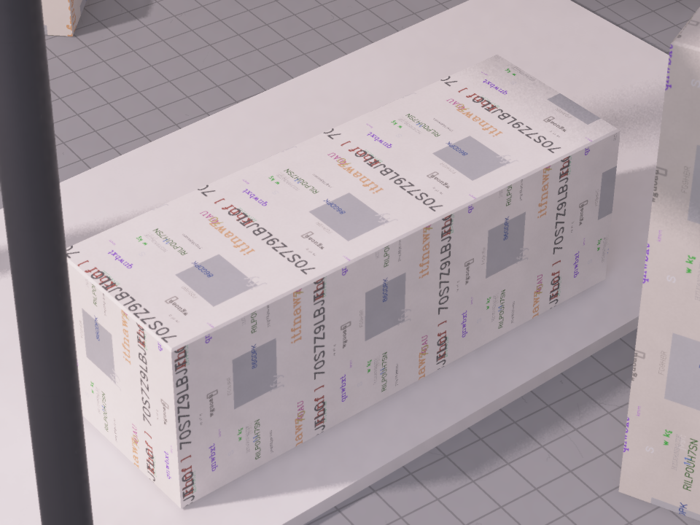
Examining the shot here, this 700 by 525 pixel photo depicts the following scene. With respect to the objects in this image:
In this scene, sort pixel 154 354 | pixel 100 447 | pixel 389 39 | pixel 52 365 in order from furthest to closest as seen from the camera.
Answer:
1. pixel 389 39
2. pixel 100 447
3. pixel 154 354
4. pixel 52 365

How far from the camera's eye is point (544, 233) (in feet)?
2.486

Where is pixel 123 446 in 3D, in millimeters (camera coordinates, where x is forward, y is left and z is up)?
(717, 78, -63)

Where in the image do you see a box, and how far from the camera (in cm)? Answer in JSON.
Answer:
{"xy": [337, 273], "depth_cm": 69.2}

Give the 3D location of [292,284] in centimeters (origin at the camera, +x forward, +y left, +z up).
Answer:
(68.4, 1.9, -0.7)

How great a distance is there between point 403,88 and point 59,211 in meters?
0.376

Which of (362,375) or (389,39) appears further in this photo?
(389,39)

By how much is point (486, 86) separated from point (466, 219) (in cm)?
7.6

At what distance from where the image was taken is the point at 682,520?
0.705 meters

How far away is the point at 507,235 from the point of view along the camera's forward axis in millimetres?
744

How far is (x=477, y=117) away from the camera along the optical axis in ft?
2.500

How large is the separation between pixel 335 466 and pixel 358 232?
0.081 meters

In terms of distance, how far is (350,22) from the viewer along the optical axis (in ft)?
3.150

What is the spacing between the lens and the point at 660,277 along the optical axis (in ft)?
2.146

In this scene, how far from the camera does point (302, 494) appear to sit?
706 mm

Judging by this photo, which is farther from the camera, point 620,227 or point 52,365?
point 620,227

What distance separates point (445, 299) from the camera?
0.738 metres

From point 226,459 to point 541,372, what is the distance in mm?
127
